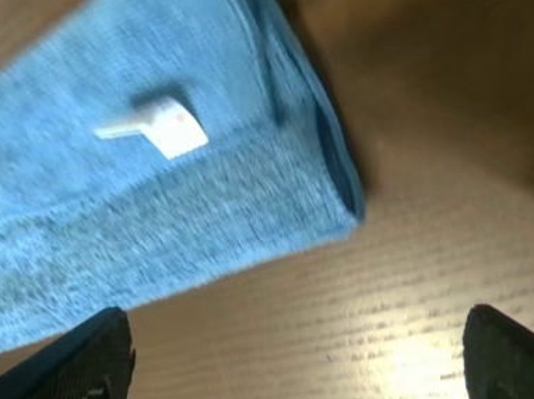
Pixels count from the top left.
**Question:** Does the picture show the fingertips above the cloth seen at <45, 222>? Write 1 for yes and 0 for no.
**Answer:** 0

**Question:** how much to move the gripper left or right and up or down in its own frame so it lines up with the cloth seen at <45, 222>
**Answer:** 114 mm to the left; 35 mm down

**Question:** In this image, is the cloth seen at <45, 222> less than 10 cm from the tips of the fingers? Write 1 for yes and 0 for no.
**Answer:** 0

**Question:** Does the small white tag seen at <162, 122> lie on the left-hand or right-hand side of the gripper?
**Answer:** Left

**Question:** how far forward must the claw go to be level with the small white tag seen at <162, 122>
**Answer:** About 77 mm

